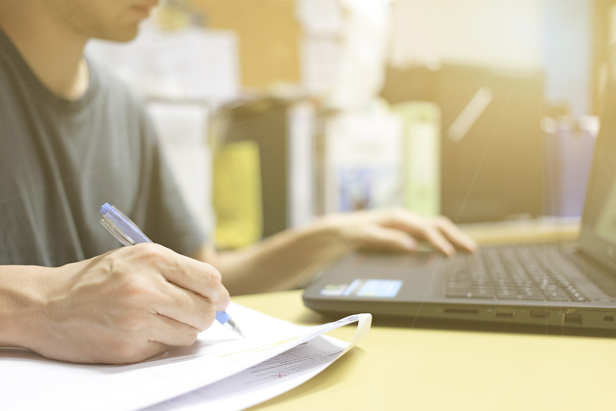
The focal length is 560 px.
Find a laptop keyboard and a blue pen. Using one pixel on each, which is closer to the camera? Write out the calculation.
Laptop keyboard: pixel (509, 276), depth ≈ 57.5 cm
Blue pen: pixel (137, 237), depth ≈ 45.0 cm
Comparison: 45.0 < 57.5
Answer: blue pen
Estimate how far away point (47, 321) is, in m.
0.429
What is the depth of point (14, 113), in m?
0.483
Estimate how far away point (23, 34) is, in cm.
48.2
